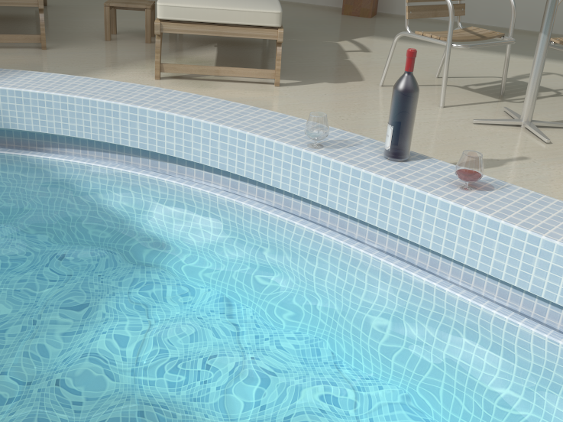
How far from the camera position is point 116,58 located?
429 cm

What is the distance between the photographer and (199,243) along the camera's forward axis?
266 centimetres

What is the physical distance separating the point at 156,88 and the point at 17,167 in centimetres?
77

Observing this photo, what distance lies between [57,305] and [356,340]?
967 millimetres

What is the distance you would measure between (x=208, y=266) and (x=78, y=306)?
1.64ft

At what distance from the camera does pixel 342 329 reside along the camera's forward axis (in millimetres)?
2192

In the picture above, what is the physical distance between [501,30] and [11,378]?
19.5 feet

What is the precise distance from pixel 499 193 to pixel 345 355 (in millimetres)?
867

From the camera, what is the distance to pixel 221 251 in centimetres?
261

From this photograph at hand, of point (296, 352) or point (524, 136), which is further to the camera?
point (524, 136)

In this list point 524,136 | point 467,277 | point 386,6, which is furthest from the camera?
point 386,6

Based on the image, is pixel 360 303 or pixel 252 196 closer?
pixel 360 303

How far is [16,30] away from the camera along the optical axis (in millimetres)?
4859

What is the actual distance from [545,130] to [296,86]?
55.2 inches

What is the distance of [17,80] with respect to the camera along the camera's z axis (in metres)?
3.35

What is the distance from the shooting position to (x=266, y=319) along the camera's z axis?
87.2 inches

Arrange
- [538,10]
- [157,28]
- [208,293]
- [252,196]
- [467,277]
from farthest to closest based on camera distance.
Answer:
[538,10], [157,28], [252,196], [467,277], [208,293]

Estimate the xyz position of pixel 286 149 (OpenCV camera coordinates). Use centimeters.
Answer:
(2, -25, 278)

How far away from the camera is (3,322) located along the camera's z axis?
6.87 ft

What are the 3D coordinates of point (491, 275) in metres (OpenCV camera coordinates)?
(0.72, 0.22, 2.31)

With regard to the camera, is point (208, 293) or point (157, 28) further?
point (157, 28)

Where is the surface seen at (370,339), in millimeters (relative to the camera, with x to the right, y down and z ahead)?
(284, 406, 2155)

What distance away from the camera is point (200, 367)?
6.45ft
